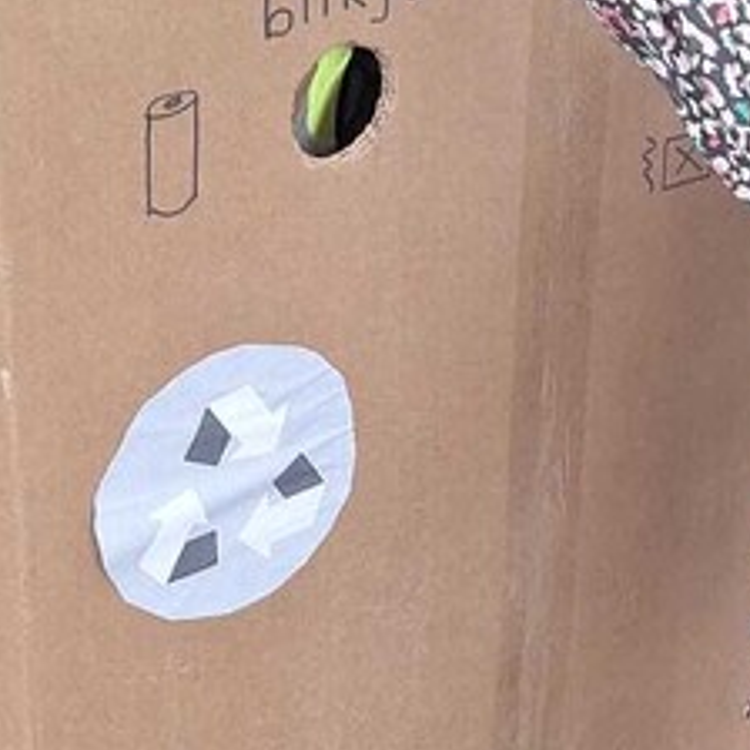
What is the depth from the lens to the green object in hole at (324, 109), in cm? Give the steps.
Edge pixels: (333, 46), (312, 155)
Real size across the line of sight ≈ 8.0 cm
Size in pixels = √((333 − 312)² + (155 − 46)²) = 111 px
Focal length ≈ 2570 px
Distance from the camera = focal length × real size / size in pixels = 2570 × 8.0 / 111 = 185.2 cm
